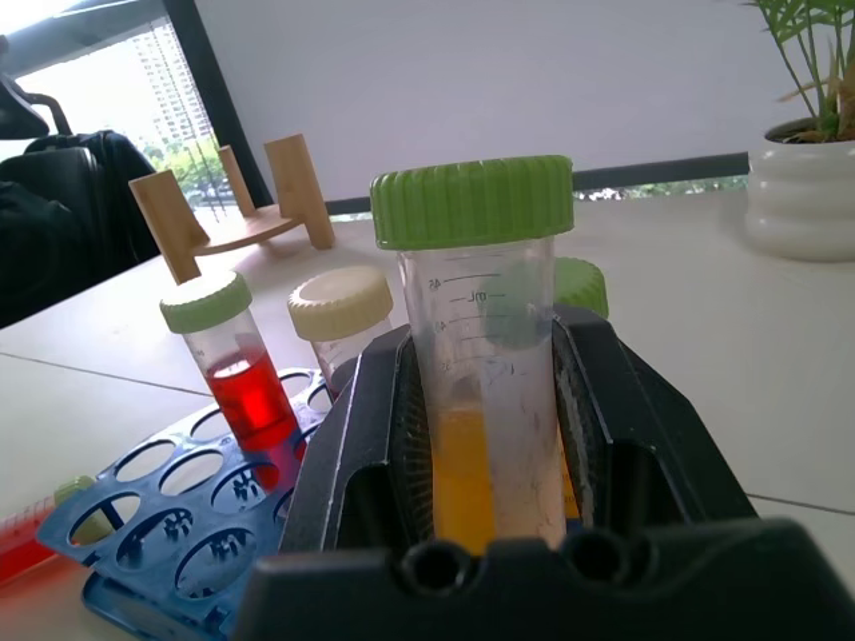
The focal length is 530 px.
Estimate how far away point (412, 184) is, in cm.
7.6
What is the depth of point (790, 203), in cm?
34.8
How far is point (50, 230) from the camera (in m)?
0.996
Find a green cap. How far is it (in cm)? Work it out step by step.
Pixel: (476, 203)
Edge pixels: (373, 214), (571, 193)
Apparent size = sqrt((571 - 373)^2 + (214 - 193)^2) = 199 px
Real size ≈ 3.0 cm
Distance = focal length * real size / apparent size = 530 * 3.0 / 199 = 8.0 cm
